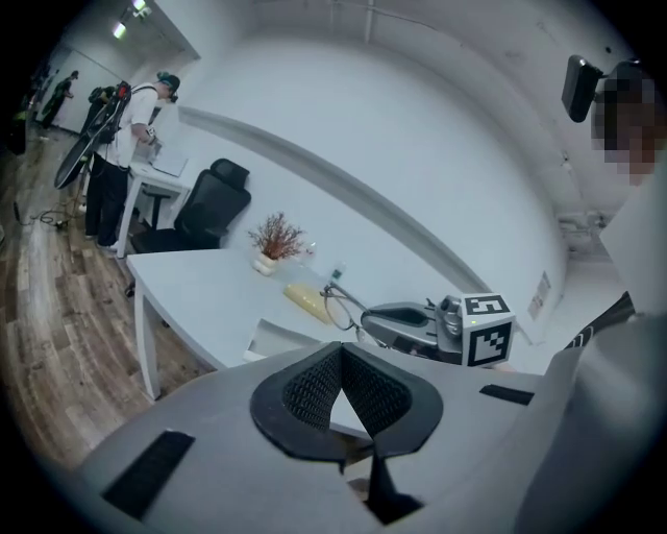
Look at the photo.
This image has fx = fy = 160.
Find the depth of the dried reddish plant at (276, 239). In centimetres, please.
=> 60.4cm
How far is the black office chair at (214, 192) from where the picture was taken? In centimetres, please.
=> 100.0cm
Depth check: which is nearer the camera, pixel (238, 150) or pixel (473, 353)?
=> pixel (473, 353)
Please report the distance between the lens and pixel (223, 247). In centimetres, please.
=> 118.8cm
Find the distance between pixel (398, 341) and the camera. In centimetres, please.
=> 18.1cm
